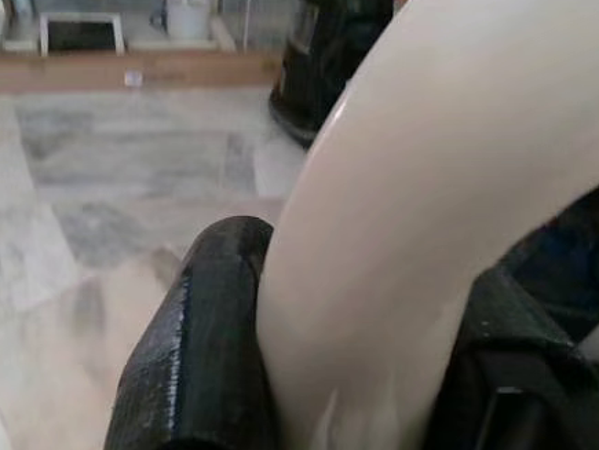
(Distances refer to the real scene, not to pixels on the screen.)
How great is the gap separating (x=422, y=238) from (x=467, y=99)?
0.023 meters

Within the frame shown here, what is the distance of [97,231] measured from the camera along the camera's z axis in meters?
1.189

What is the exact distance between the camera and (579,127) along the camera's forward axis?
0.081m

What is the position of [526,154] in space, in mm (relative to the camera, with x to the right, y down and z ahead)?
(33, -10, 84)

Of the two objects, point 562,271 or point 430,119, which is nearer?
point 430,119

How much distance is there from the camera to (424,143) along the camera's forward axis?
0.289 ft

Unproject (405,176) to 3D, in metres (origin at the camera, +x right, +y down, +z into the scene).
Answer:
(0.017, -0.008, 0.091)

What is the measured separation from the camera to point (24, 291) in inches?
40.87

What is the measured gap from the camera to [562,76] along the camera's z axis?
0.079 metres

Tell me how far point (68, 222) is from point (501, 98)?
1.239 metres

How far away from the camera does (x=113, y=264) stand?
112.2 cm

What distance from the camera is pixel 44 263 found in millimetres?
1098

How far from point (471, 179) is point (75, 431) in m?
0.907

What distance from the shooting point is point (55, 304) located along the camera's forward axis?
1.023m

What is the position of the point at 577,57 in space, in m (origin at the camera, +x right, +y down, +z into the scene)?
(0.037, -0.022, 0.078)

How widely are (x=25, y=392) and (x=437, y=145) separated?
964mm

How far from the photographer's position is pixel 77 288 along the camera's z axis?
41.87 inches

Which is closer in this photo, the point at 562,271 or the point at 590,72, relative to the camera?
the point at 590,72

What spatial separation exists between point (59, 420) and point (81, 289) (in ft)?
0.928

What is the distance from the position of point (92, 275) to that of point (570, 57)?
1.115 meters
